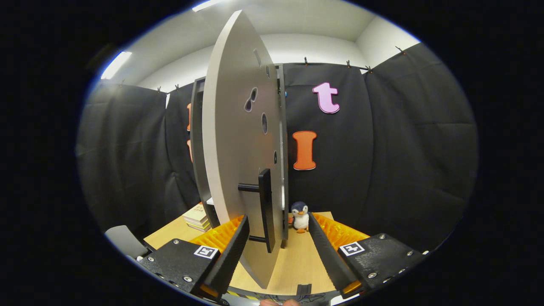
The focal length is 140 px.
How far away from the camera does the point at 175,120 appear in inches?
40.90

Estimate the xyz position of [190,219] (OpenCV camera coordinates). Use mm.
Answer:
(-525, 423, 653)

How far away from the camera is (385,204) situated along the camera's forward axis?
2.566 ft

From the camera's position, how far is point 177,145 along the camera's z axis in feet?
3.50

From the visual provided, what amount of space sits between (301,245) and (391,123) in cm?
108.8

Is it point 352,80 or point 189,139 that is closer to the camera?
point 352,80

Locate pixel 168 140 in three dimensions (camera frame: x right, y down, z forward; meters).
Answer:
(-1.037, -0.200, 1.037)

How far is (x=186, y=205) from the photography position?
1096mm

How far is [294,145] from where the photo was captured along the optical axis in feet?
3.20

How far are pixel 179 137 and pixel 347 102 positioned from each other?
4.844 feet

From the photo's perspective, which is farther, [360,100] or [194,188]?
[194,188]

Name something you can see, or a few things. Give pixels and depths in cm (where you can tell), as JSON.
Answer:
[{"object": "black bar handle", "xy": [265, 208]}, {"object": "shoe cabinet", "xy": [196, 140], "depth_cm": 51.0}, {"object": "wooden table", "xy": [298, 259], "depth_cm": 47.8}, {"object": "small toy penguin", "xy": [300, 216], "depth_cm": 70.1}]

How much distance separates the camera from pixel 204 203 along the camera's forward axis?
537mm

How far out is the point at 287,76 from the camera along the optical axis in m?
0.89

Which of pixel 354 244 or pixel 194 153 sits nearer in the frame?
pixel 354 244

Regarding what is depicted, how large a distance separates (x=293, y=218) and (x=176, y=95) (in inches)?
64.94

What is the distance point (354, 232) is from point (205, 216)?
854 millimetres

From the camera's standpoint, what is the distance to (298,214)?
2.307 feet
